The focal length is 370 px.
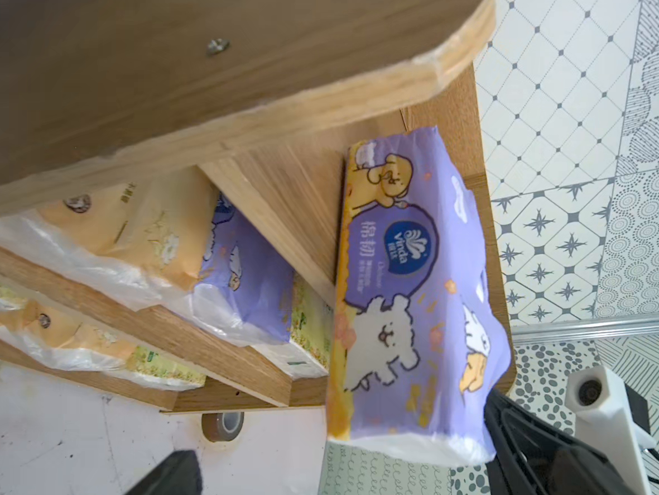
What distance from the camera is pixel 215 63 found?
12.2cm

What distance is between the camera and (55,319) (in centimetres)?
33.1

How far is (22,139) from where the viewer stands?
0.507 ft

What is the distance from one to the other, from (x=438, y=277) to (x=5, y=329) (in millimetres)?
340

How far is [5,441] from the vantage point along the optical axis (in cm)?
34.0

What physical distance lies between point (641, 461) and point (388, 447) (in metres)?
0.20

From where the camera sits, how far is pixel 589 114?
1.612 ft

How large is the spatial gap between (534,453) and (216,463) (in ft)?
1.50

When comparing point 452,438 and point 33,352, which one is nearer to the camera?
point 452,438

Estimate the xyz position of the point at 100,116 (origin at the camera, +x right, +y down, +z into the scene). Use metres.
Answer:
(-0.074, -0.040, 0.135)

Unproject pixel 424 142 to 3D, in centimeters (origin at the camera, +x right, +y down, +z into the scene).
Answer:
(4.5, -4.5, 17.1)

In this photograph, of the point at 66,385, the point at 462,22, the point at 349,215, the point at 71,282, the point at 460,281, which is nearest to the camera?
the point at 462,22

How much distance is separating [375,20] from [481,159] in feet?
1.20

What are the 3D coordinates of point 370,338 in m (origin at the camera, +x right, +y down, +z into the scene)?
(0.016, 0.032, 0.138)

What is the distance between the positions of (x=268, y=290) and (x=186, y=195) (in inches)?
3.63

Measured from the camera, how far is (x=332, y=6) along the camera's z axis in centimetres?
11.2

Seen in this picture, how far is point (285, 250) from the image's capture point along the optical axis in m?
0.15

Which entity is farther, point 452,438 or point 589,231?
point 589,231

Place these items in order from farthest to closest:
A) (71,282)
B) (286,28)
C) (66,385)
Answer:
(66,385) → (71,282) → (286,28)

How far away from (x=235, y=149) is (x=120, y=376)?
0.37 m

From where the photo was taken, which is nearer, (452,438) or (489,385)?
(452,438)

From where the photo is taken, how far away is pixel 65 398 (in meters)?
0.38

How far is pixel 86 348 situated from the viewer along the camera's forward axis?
1.125 ft
